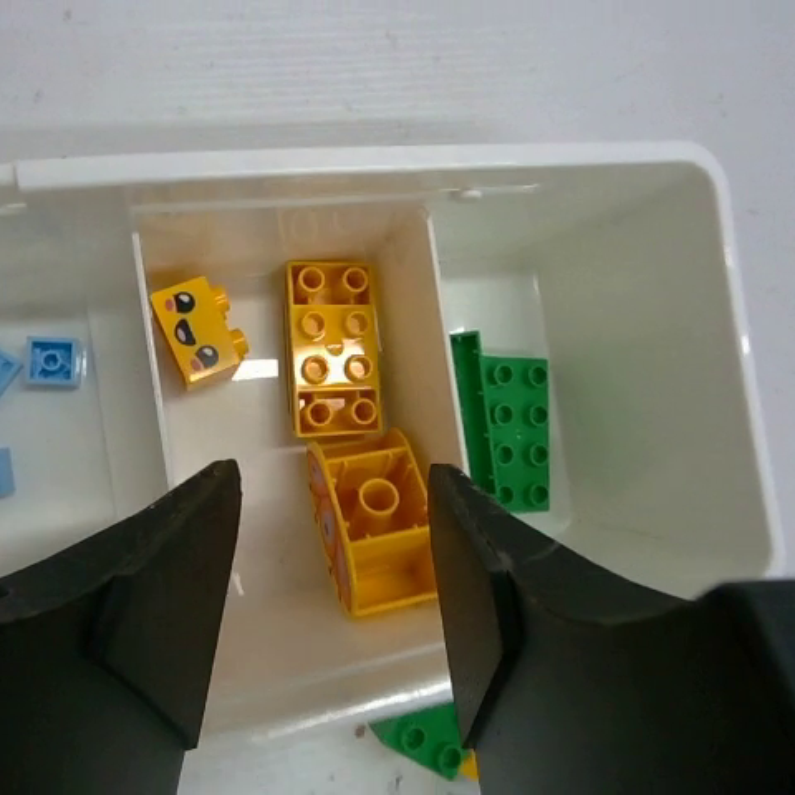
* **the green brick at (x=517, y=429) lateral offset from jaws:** right by 3in
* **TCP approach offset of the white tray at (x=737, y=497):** 1in
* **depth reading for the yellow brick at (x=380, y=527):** 8in
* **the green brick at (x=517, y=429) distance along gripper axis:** 3in
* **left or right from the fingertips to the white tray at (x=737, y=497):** right
